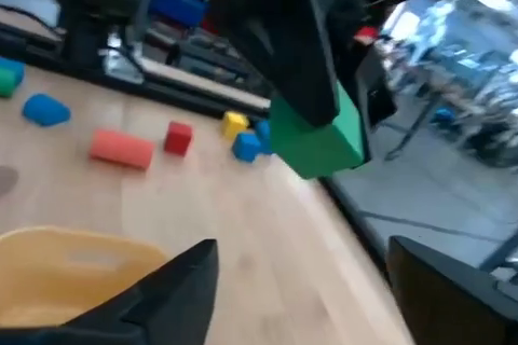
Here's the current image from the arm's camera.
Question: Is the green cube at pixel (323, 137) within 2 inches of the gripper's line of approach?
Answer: yes

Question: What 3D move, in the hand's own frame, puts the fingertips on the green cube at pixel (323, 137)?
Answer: right 0.5 inches, up 1.0 inches, forward 1.8 inches

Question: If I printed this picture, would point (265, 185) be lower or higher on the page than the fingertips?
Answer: higher

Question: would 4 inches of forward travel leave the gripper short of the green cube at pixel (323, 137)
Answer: no

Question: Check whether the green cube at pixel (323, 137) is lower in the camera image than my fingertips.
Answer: no

